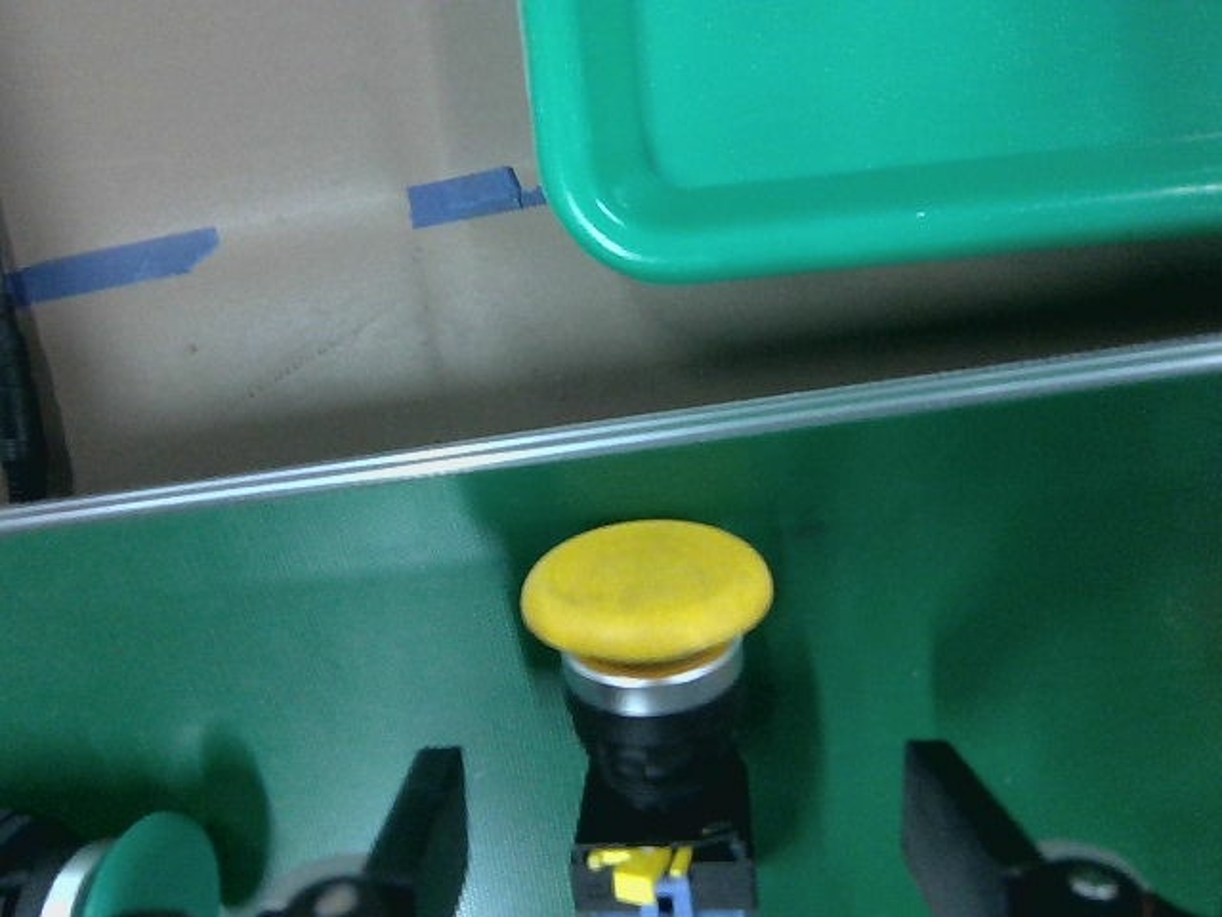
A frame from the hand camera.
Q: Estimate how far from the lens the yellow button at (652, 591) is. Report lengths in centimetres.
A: 14.4
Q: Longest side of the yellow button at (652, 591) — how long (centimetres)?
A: 4.2
